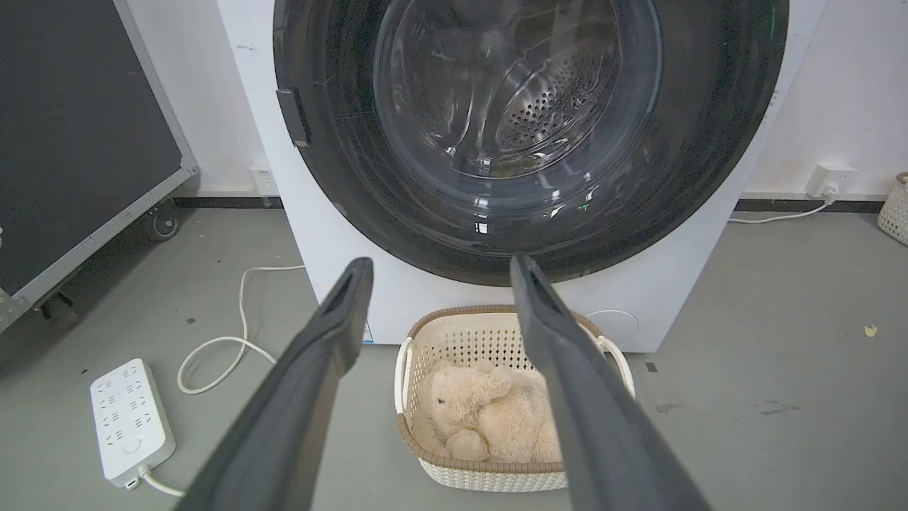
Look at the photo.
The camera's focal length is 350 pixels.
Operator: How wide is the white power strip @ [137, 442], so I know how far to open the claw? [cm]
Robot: roughly 11.0 centimeters
